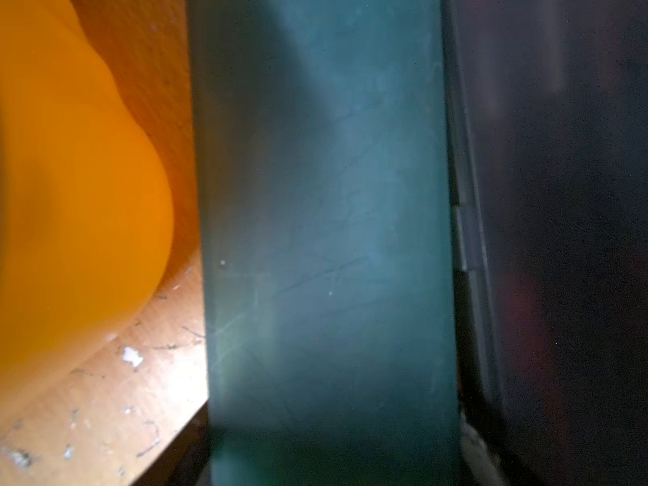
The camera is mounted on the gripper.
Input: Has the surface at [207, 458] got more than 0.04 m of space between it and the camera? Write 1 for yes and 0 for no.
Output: 1
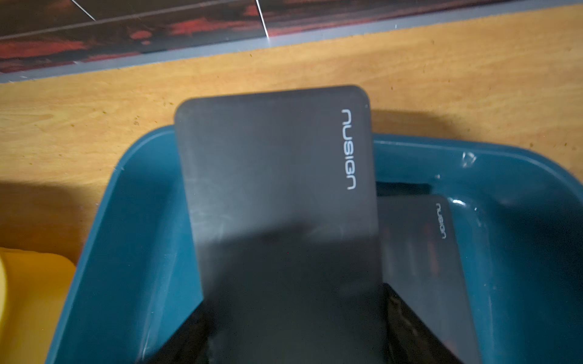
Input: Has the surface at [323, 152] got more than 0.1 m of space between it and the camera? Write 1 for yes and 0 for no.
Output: 0
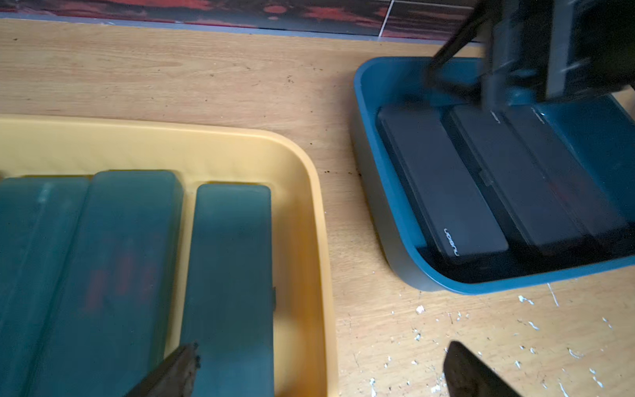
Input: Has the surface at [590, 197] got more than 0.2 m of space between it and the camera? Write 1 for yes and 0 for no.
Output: 1
